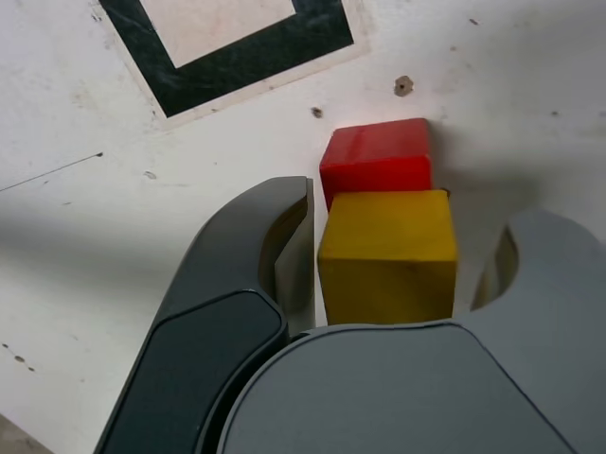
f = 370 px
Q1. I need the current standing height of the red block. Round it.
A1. approx. 0.04 meters

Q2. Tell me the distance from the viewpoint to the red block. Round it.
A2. approx. 0.13 meters

